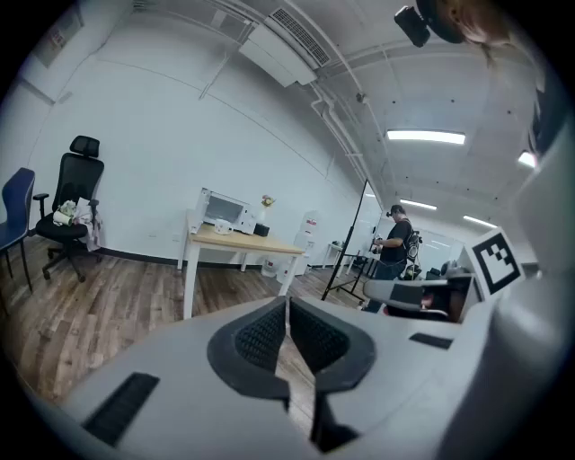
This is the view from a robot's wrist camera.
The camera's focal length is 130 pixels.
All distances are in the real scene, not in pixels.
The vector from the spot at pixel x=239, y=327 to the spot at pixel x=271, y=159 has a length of 2240 mm.
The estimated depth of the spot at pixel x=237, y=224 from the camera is 1130 mm.
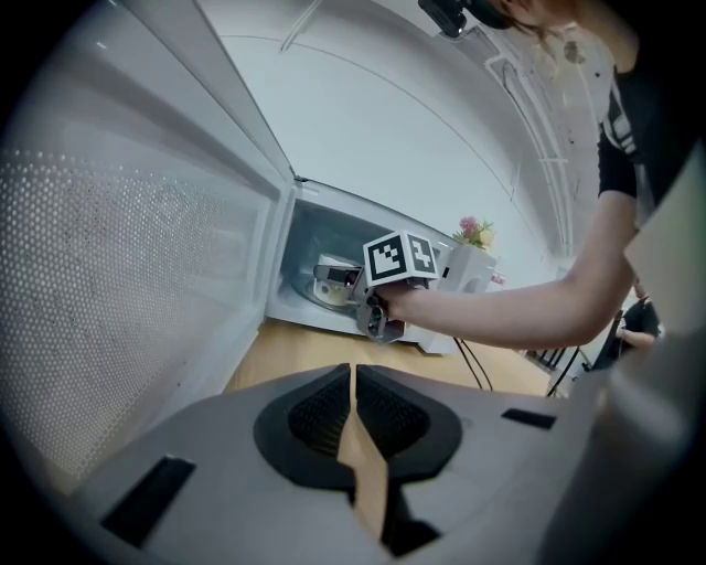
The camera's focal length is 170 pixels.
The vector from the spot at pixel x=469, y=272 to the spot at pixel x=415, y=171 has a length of 1074 mm.
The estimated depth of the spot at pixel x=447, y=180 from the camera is 1129 mm.
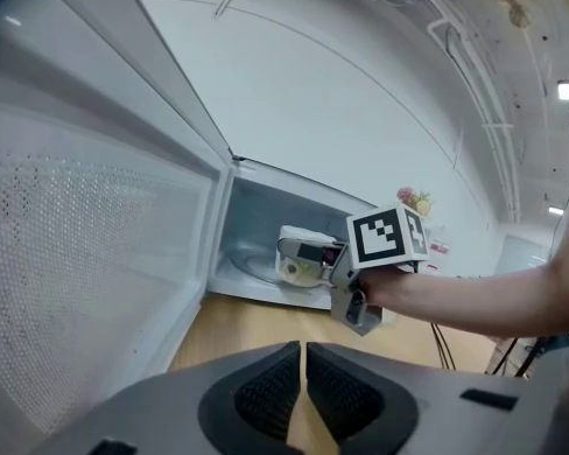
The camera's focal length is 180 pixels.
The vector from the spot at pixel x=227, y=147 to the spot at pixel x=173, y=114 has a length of 141 mm.
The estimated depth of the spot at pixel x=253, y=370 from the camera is 63 mm.
